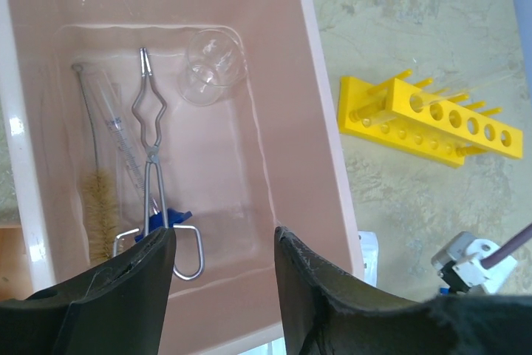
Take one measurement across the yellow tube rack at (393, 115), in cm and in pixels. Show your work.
True span ≈ 24.9 cm
Edge pixels: (340, 90), (522, 146)
Span in the image = √((522 − 340)² + (146 − 90)²) = 190 px
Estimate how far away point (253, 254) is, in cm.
35.6
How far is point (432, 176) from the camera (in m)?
0.48
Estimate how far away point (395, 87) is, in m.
0.34
